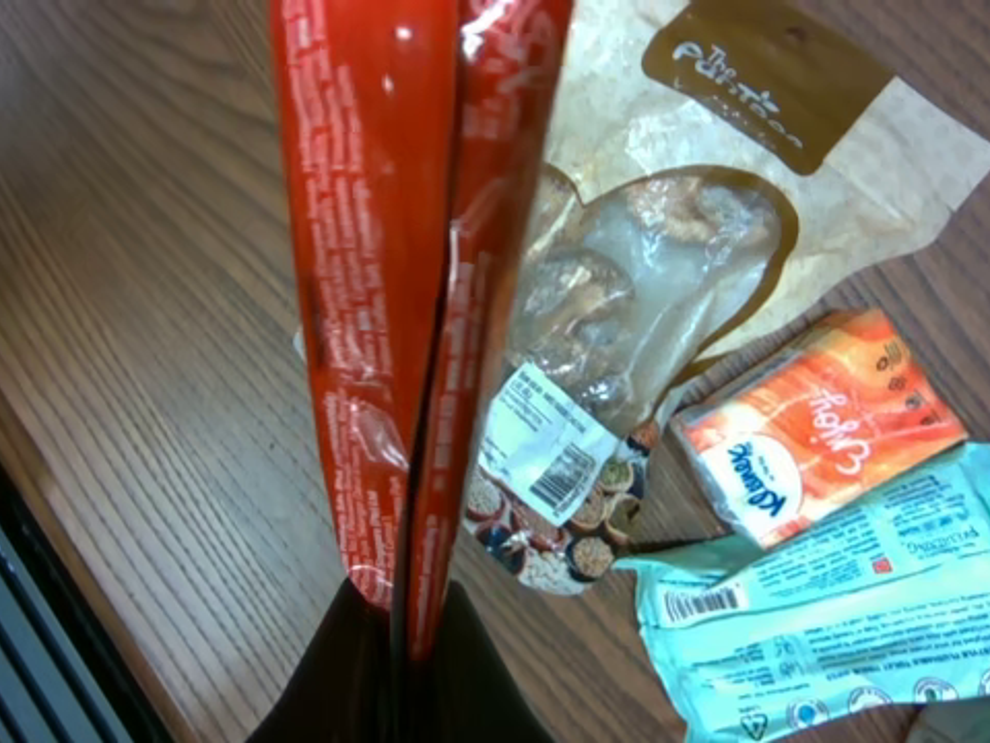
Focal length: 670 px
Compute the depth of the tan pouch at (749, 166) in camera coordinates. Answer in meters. ~0.220 m.
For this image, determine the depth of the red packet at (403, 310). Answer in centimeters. ~7.4 cm.
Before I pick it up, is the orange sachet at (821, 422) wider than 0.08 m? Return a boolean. False
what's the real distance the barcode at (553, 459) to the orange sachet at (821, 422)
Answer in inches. ~3.5 in.
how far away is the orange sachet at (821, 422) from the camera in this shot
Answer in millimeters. ~221 mm.
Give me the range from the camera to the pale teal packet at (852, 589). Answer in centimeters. ~22.4 cm.
